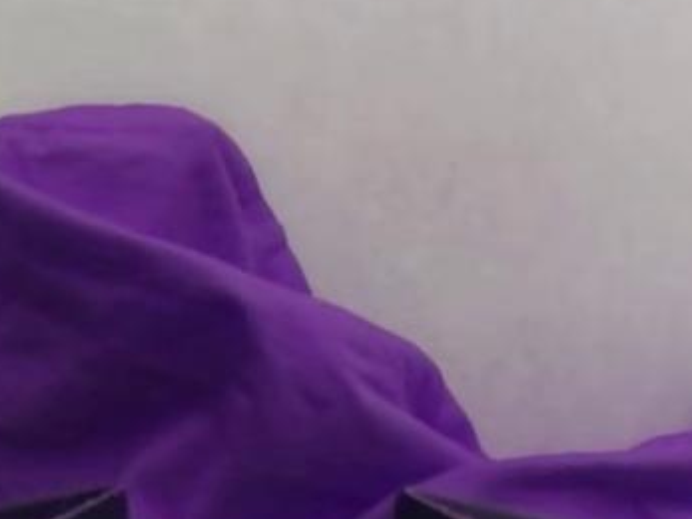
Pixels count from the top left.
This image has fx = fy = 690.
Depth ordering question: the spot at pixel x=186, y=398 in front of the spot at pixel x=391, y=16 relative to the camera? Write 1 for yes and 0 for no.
1
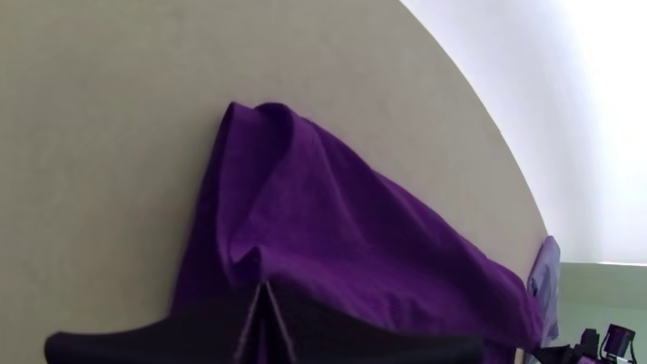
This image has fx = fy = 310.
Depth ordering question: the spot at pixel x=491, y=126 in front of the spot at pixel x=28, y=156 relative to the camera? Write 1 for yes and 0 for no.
0
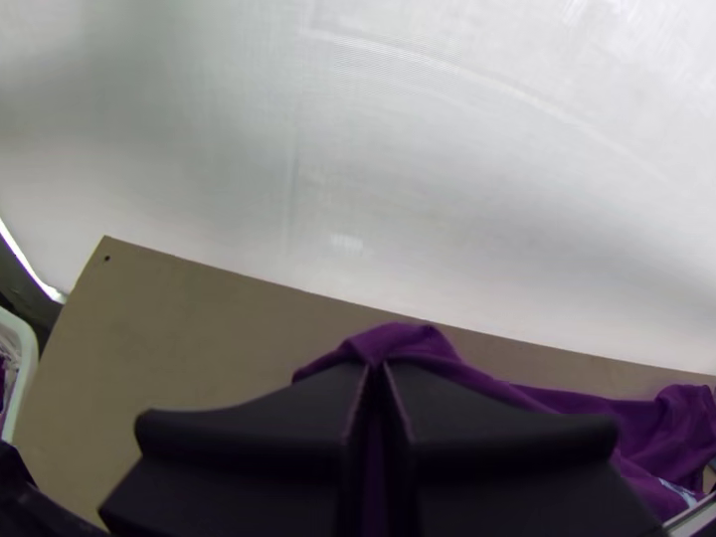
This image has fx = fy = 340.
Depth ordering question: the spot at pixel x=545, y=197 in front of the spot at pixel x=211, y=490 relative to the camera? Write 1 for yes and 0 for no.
0
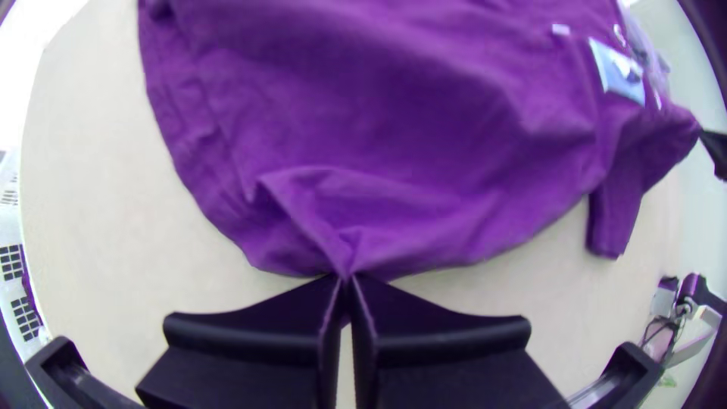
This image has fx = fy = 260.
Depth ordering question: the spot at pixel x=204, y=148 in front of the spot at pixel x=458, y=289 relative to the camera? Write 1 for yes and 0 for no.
1
